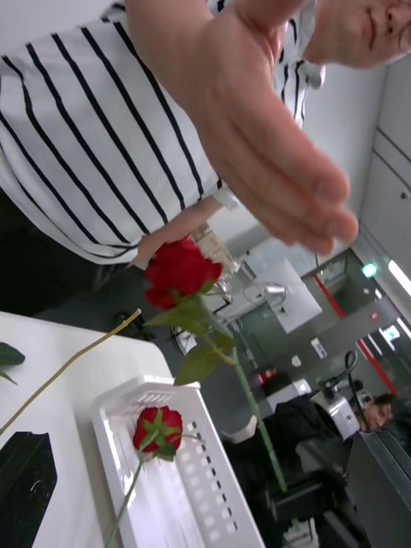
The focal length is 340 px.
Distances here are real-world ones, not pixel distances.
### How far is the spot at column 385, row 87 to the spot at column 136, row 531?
140.6 inches

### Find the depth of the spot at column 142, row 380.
23.0 inches

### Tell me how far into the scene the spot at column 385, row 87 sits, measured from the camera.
114.3 inches

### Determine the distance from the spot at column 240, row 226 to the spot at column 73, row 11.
93.0 inches

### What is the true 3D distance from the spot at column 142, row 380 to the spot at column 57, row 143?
16.5 inches

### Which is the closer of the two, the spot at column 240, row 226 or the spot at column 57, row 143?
the spot at column 57, row 143

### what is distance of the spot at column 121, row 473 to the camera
20.3 inches

